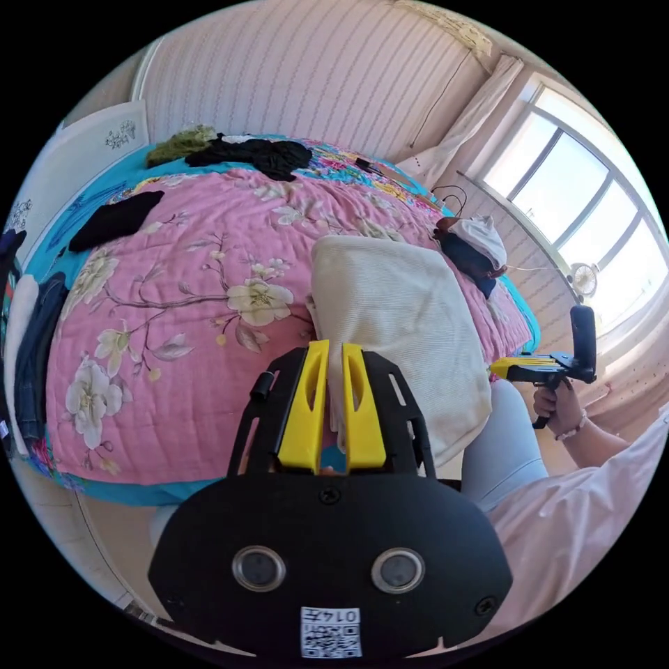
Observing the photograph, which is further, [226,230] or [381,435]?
[226,230]

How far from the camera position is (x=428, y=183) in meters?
1.571

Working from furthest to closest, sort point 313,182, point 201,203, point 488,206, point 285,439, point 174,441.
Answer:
1. point 488,206
2. point 313,182
3. point 201,203
4. point 174,441
5. point 285,439

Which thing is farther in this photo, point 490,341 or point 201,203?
point 490,341

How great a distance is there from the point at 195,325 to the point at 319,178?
0.763m

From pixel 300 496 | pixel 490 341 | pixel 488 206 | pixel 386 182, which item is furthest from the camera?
pixel 488 206

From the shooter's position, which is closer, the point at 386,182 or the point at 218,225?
the point at 218,225

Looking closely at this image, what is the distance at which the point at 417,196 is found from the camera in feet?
3.300

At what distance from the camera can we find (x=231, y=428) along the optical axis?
199 mm

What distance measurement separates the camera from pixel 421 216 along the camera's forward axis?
753 millimetres

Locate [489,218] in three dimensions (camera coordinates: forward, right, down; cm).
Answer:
(62.0, 68.7, -55.6)

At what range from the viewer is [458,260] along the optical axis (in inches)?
23.25

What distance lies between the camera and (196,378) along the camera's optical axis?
0.204m

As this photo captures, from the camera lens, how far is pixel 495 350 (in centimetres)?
45.0

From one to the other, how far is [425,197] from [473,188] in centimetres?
97.6

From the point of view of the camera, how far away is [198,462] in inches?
6.59

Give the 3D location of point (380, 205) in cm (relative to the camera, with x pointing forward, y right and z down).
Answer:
(60.8, 15.4, -49.4)

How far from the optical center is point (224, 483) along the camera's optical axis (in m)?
0.045

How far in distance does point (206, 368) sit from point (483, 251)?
80.3 cm

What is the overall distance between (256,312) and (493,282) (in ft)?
2.591

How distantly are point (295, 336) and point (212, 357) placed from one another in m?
0.118

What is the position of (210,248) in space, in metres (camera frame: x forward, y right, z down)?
(0.287, -0.231, -0.168)

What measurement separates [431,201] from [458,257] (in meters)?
0.769
